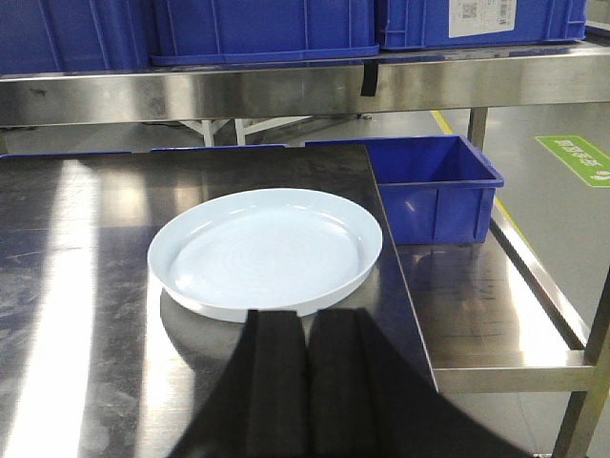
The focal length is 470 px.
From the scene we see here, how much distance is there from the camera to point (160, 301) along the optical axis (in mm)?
343

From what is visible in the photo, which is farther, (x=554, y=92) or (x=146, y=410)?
(x=554, y=92)

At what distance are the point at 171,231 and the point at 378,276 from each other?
0.175 m

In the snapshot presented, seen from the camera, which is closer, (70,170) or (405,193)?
(70,170)

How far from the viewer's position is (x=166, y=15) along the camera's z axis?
686 millimetres

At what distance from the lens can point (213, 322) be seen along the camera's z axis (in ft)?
1.046

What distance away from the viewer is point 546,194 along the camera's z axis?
2.135 m

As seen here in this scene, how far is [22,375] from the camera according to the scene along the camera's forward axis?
290mm

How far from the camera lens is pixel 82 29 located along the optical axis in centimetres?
62.0

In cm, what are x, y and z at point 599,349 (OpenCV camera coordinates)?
(44.3, 20.4, 71.5)

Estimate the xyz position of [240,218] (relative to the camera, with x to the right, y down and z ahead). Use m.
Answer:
(-0.058, 0.005, 0.435)

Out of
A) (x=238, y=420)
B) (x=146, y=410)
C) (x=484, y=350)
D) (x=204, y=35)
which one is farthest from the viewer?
(x=484, y=350)

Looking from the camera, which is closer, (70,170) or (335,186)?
(335,186)

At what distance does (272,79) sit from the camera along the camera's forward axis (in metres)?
0.567

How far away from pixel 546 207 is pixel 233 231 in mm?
1972

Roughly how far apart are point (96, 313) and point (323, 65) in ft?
1.279

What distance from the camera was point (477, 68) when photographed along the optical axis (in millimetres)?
543

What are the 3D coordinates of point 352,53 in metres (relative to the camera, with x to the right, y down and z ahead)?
(0.072, -0.236, 0.700)

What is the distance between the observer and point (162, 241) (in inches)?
15.11

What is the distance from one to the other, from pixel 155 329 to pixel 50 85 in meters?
0.403

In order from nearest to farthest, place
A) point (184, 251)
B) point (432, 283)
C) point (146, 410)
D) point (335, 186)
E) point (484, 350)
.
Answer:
point (146, 410) → point (184, 251) → point (335, 186) → point (484, 350) → point (432, 283)

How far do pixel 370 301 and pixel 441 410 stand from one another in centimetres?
25.7

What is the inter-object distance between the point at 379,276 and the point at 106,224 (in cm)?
26.9
